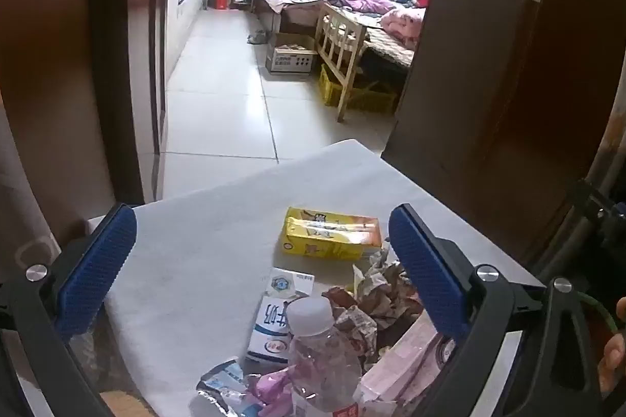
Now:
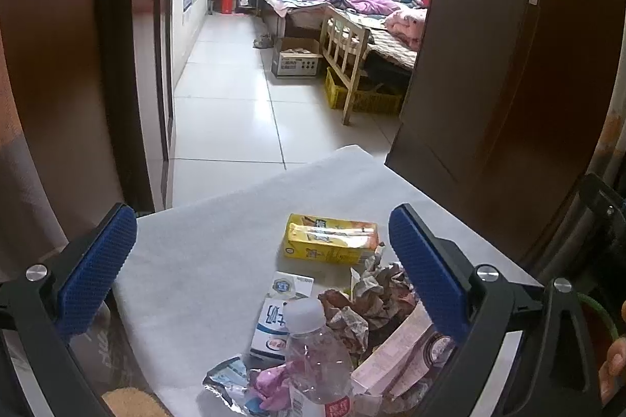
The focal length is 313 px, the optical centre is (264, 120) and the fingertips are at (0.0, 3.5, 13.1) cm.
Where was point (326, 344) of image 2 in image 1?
[332, 346]
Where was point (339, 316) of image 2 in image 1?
[346, 316]
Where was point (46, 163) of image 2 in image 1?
[29, 146]
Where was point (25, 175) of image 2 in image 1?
[3, 153]
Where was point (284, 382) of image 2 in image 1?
[286, 388]
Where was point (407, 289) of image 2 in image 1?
[413, 287]
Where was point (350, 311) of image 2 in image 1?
[359, 311]
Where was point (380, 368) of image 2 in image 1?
[391, 371]
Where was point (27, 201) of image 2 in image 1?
[3, 183]
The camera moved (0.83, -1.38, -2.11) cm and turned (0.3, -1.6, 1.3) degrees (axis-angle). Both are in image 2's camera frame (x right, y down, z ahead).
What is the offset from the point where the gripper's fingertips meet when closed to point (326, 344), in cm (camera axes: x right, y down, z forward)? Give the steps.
Match in image 1: (332, 346)
Lens distortion: too large to triangulate
Estimated depth ≈ 19.0 cm
Right of the camera ≈ 4.8 cm
Down from the camera ≈ 17.1 cm
Offset = (right, down, depth) - fingertips = (4.8, 17.1, 19.0) - (0.0, 3.5, 13.1) = (4.8, 13.6, 5.9) cm
Between the fingers? no
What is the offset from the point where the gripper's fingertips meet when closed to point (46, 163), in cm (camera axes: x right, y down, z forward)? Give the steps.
Match in image 1: (29, 146)
Lens distortion: too large to triangulate
Estimated depth ≈ 26.3 cm
Right of the camera ≈ -22.5 cm
Down from the camera ≈ 4.5 cm
Offset = (right, down, depth) - fingertips = (-22.5, 4.5, 26.3) - (0.0, 3.5, 13.1) = (-22.5, 1.0, 13.2) cm
Between the fingers? no
